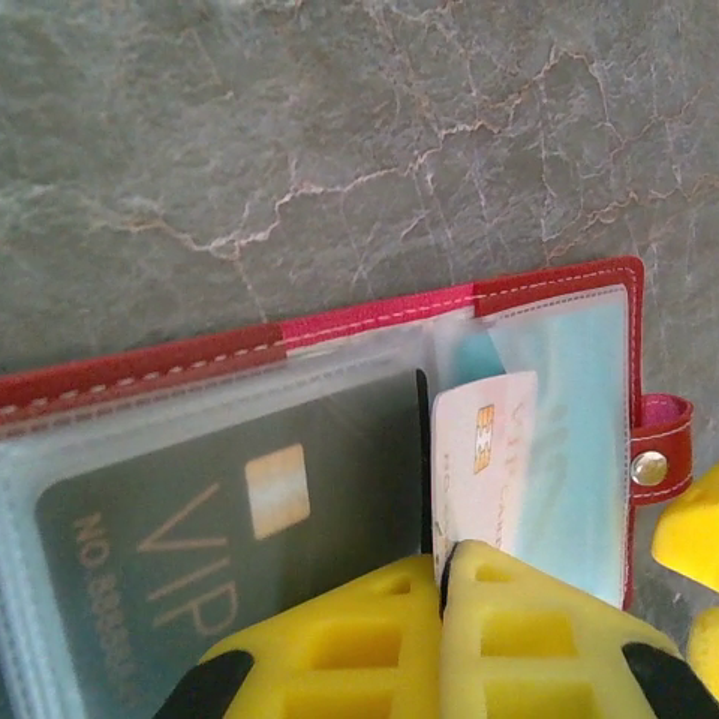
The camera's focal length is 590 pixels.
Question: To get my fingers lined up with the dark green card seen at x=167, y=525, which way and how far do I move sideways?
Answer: left: 3.7 cm

